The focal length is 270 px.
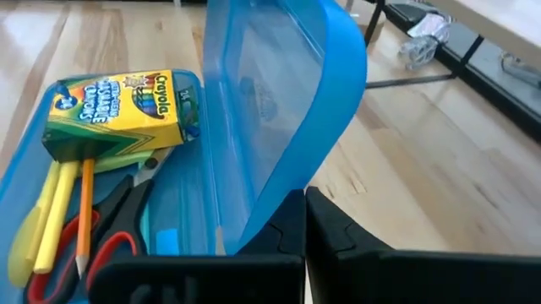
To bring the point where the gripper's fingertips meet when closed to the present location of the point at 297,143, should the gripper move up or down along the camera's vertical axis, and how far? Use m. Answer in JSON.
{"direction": "up", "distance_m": 0.022}

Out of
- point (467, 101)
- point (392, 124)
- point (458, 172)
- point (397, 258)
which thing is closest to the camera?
point (397, 258)

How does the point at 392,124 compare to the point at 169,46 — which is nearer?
the point at 392,124

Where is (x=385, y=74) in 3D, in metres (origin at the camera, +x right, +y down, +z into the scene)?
(0.200, -0.137, 0.473)

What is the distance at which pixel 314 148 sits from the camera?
0.100 metres

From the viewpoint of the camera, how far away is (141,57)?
16.63 inches

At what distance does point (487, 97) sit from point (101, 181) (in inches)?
22.15

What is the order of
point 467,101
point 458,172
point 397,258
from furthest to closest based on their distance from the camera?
point 467,101 → point 458,172 → point 397,258

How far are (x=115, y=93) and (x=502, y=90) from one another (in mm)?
548

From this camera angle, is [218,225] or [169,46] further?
[169,46]

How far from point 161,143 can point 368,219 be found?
205 millimetres

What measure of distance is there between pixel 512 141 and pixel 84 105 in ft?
1.727

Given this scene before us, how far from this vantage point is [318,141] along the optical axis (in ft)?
0.325

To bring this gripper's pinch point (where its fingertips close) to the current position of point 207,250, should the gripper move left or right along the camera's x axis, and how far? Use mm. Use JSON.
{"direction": "left", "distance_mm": 60}

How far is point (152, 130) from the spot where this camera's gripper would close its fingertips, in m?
0.171

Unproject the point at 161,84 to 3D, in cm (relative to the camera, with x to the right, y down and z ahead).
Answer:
(-10.8, -6.7, 26.6)

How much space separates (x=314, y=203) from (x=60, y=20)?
60.2 centimetres

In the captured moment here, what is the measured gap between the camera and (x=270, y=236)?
0.066 metres

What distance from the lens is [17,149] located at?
0.836 feet

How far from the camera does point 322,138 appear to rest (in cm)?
9.9

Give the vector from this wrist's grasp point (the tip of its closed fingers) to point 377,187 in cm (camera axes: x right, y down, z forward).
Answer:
(10.3, 1.9, 18.1)

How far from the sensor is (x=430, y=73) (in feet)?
1.605

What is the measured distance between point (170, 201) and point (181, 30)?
38.4 centimetres

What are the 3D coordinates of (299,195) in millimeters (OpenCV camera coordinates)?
(10, 15, 94)

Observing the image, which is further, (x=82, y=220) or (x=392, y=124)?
(x=392, y=124)

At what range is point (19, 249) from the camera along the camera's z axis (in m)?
0.186

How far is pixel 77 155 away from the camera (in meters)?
0.227
